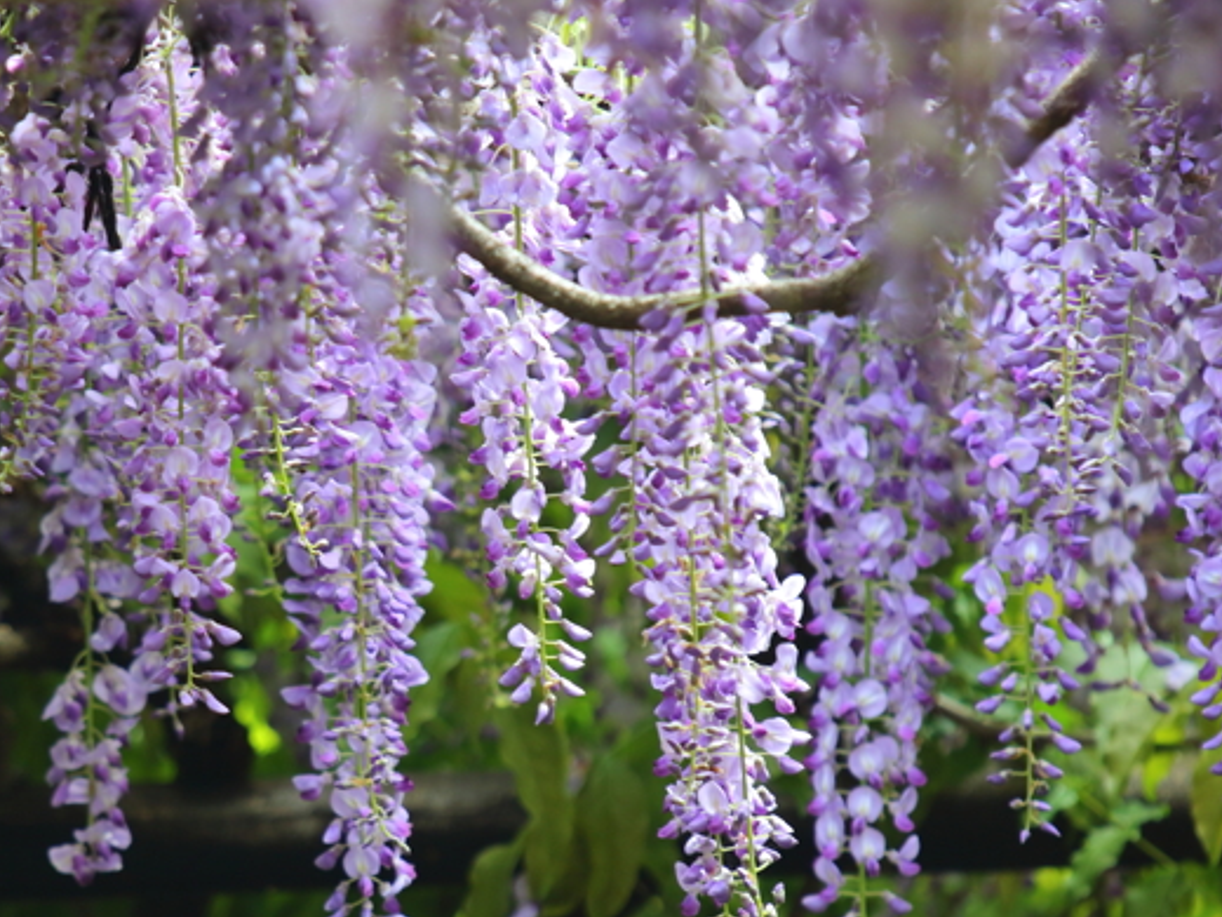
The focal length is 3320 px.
**Question:** The gnarled vine branch at (767,292) vs the purple wisteria blossom at (868,638), which is nearer the lens?
**Answer:** The gnarled vine branch.

**Question:** Need depth of the hanging flower raceme at (699,499) from the camera.
**Answer:** 1.61 m.

